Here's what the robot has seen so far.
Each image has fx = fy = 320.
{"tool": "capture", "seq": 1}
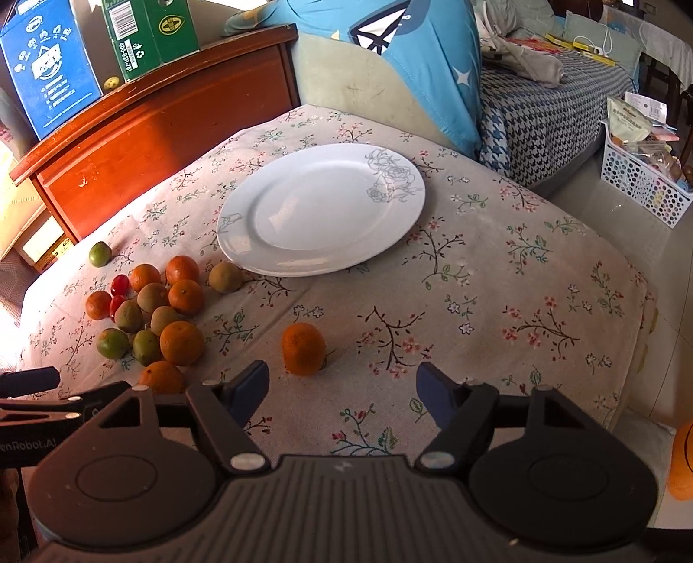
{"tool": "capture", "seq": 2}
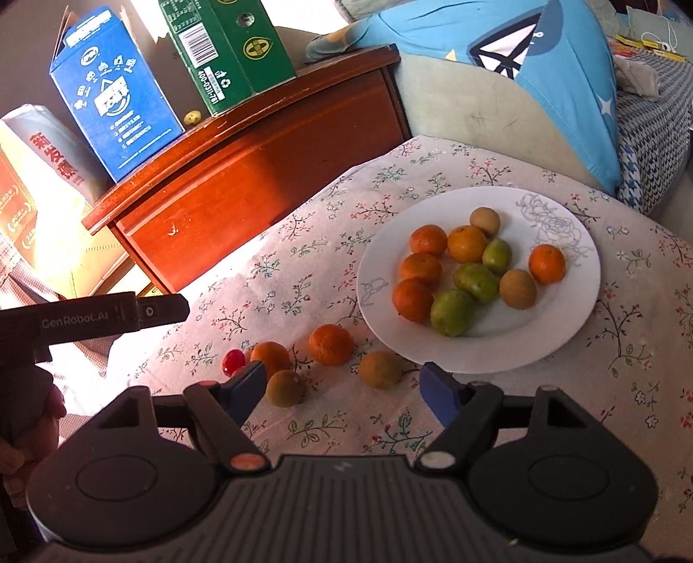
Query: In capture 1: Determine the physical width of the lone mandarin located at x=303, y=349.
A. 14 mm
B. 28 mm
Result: B. 28 mm
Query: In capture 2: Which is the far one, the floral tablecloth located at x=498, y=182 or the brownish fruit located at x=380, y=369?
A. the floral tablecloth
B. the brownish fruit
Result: A. the floral tablecloth
